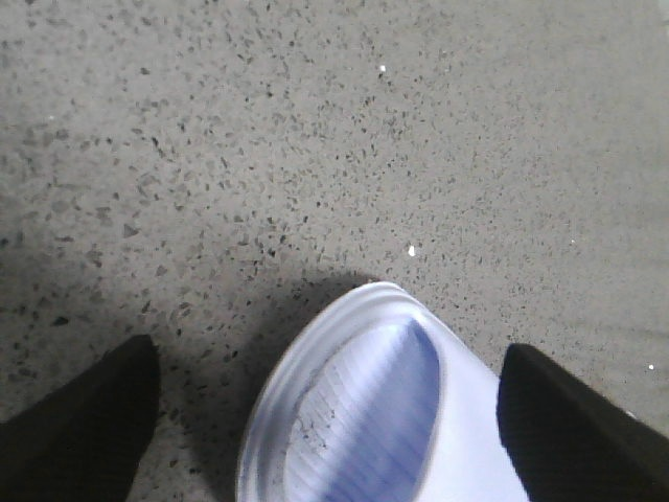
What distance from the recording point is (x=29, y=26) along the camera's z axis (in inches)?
4.74

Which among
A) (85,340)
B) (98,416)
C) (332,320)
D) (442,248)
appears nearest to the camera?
(98,416)

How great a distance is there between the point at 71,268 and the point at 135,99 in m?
0.05

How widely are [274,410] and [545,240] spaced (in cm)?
22.6

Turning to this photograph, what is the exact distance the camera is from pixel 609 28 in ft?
1.28

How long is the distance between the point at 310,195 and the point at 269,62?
0.05 meters

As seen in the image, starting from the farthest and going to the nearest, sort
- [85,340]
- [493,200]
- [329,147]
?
[493,200] > [329,147] > [85,340]

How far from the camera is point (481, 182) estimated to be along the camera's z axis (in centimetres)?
25.8

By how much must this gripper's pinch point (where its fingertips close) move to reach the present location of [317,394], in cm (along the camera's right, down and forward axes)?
(-0.5, 1.4, 3.3)

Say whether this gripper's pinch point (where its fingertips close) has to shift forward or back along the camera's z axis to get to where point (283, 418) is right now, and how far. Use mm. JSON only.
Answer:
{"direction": "forward", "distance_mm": 18}

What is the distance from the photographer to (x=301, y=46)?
0.585ft

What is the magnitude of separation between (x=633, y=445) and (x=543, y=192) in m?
0.25

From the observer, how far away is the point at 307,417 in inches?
5.72

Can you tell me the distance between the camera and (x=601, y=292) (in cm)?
36.7

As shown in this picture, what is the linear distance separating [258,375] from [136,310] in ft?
0.15

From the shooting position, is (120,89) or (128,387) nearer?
(128,387)

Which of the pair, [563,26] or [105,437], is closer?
[105,437]

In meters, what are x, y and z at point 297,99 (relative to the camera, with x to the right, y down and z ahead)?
(-0.013, -0.045, 0.176)

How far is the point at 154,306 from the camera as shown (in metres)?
0.14

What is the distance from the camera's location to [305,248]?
0.18 meters

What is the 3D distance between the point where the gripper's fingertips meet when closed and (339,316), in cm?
3.9

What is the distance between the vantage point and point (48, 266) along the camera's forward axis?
0.12 metres

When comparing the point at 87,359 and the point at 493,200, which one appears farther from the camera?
the point at 493,200

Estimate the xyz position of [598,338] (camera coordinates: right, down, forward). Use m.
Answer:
(0.182, 0.075, 0.360)

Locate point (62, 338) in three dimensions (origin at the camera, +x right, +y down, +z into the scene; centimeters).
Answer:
(-6.5, 2.6, 12.4)

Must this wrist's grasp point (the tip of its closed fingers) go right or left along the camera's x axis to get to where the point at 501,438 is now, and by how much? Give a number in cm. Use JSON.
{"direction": "right", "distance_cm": 3.7}

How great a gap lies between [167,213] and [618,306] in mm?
363
